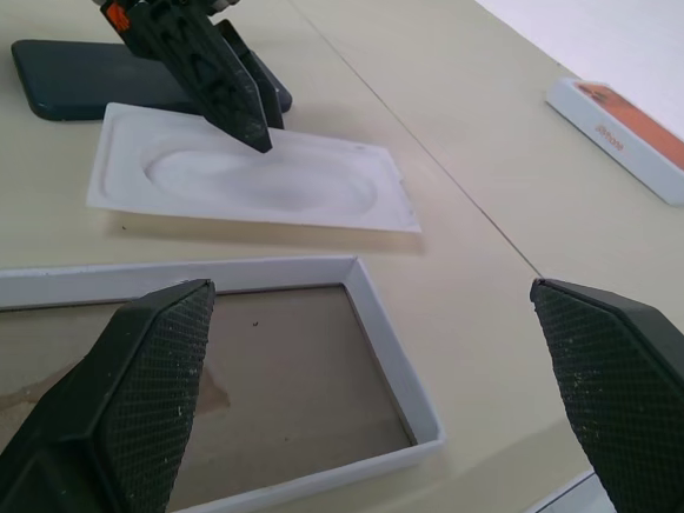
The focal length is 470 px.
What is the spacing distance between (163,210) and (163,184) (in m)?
0.026

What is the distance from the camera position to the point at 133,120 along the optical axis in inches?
10.17

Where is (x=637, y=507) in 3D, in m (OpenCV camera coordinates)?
(0.044, 0.037, 0.068)

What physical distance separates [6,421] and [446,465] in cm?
16.3

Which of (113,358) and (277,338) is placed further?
(277,338)

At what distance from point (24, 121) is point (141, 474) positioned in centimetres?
26.8

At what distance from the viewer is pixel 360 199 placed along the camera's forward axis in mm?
298

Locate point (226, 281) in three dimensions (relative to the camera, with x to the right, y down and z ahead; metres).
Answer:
(-0.053, 0.012, 0.213)

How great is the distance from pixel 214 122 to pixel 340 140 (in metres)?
0.099

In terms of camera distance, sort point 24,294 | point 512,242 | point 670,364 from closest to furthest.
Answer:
point 670,364 → point 24,294 → point 512,242

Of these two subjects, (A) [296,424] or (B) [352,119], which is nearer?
(A) [296,424]

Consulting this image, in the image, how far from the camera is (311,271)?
0.230 meters

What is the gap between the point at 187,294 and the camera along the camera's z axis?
0.086 metres

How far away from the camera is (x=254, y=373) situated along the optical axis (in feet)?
0.631

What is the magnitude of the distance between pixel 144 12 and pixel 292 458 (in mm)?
210

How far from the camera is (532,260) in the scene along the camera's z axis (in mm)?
314

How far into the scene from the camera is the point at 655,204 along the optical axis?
17.33 inches

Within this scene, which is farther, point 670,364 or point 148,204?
point 148,204

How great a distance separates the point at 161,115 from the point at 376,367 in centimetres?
18.6

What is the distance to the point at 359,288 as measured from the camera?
236mm

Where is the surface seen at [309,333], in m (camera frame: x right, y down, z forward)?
(-0.015, 0.036, 0.215)

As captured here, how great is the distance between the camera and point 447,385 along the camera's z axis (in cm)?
22.0

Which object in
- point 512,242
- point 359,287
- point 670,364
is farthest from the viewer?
point 512,242
